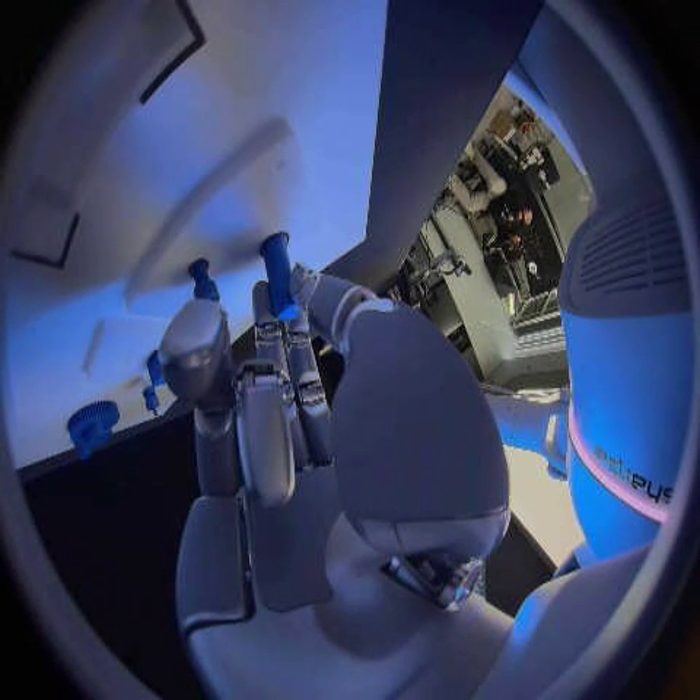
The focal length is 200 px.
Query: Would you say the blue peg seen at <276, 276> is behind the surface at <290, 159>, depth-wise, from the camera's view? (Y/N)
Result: Y
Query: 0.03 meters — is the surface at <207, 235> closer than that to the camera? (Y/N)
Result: N
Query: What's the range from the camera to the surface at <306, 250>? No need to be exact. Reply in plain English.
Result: The surface at <306, 250> sits 0.16 meters from the camera.
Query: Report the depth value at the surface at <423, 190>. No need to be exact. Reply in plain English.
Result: From where the picture was taken, the surface at <423, 190> is about 0.19 meters away.
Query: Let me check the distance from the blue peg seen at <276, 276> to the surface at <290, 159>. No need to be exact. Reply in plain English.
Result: The distance of the blue peg seen at <276, 276> from the surface at <290, 159> is about 0.05 meters.
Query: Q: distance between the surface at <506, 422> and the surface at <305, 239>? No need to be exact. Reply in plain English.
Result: The 3D distance between the surface at <506, 422> and the surface at <305, 239> comes to 0.47 meters.
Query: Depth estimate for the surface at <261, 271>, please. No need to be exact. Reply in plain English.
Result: Seen from the camera, the surface at <261, 271> lies at a depth of 0.14 meters.
